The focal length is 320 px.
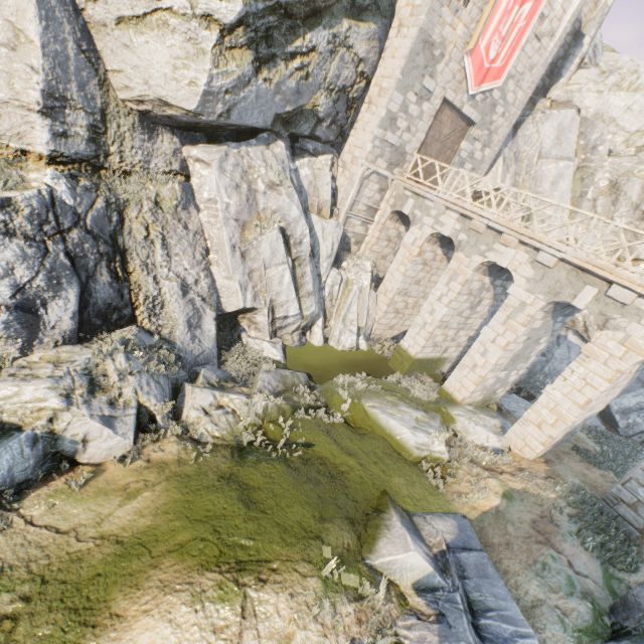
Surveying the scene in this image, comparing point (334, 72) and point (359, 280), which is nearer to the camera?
point (334, 72)

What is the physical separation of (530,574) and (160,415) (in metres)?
10.1

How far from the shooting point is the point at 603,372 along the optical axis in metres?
10.0

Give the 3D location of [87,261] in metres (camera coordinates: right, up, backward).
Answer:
(-6.64, 1.72, -9.09)

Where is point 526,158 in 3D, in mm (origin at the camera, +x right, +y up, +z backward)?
(13782, 11005, -21672)

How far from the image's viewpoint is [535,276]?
11648 millimetres

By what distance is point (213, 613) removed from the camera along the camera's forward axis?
547 centimetres

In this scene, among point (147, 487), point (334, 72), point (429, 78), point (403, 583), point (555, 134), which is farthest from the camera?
point (555, 134)

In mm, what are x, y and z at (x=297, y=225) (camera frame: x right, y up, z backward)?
(-1053, 4104, -13750)

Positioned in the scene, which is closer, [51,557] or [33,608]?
[33,608]

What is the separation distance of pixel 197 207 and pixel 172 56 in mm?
4453

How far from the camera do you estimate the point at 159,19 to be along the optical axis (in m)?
9.54

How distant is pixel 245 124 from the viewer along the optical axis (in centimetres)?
1189

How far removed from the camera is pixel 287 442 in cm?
950

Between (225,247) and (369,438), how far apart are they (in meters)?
8.50

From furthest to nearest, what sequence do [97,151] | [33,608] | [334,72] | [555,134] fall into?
[555,134]
[334,72]
[97,151]
[33,608]

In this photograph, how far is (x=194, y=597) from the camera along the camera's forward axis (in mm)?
5574

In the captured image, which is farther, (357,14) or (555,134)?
(555,134)

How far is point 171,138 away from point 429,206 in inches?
443

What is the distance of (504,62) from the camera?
16.0 metres

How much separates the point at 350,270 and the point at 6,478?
571 inches

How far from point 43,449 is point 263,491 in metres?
4.84

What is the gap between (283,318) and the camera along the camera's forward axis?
1435 centimetres
